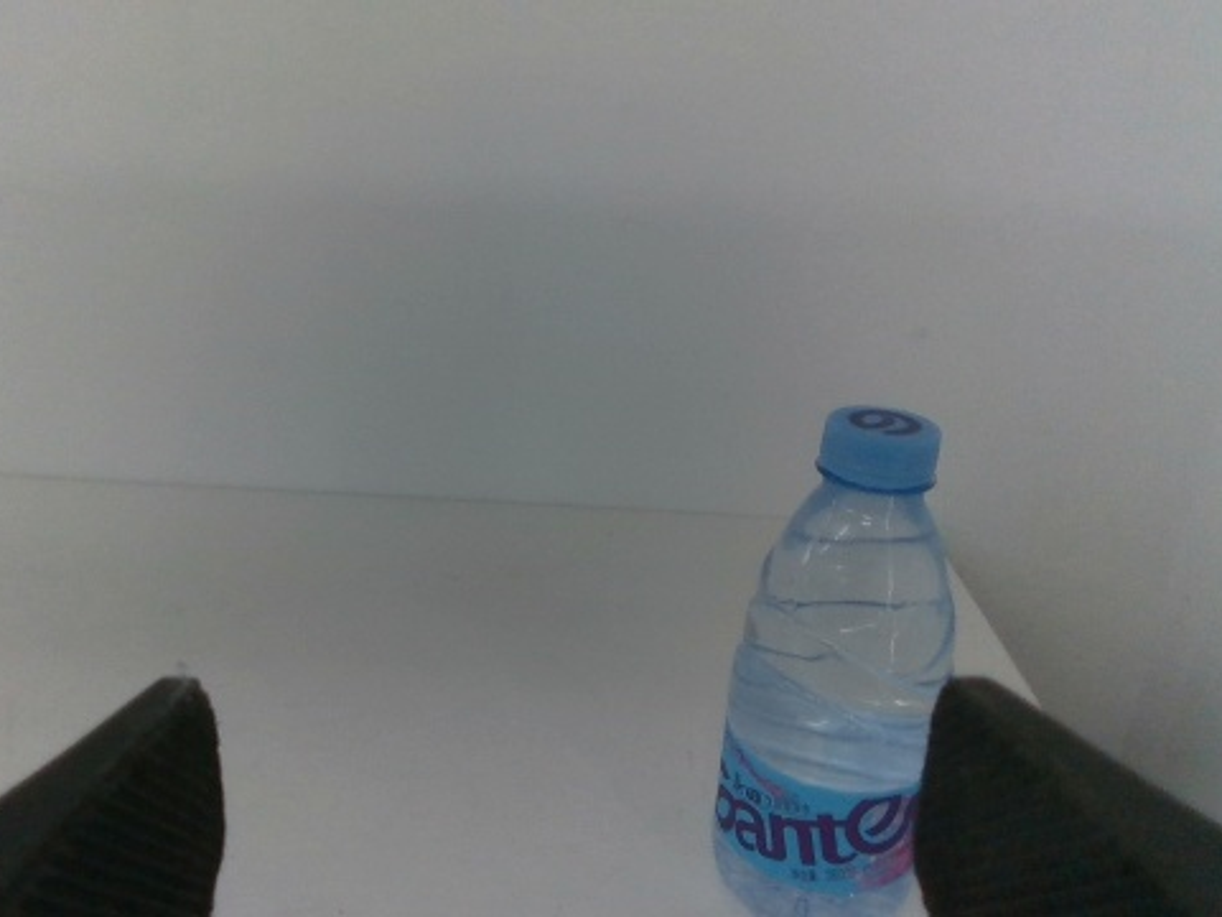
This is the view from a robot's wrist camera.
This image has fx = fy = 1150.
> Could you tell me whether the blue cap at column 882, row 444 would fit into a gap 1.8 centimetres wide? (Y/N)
N
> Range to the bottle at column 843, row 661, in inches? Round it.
13 inches
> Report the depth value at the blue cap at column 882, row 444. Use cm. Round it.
31 centimetres
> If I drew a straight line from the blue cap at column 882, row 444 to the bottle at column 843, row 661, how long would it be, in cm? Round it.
6 centimetres
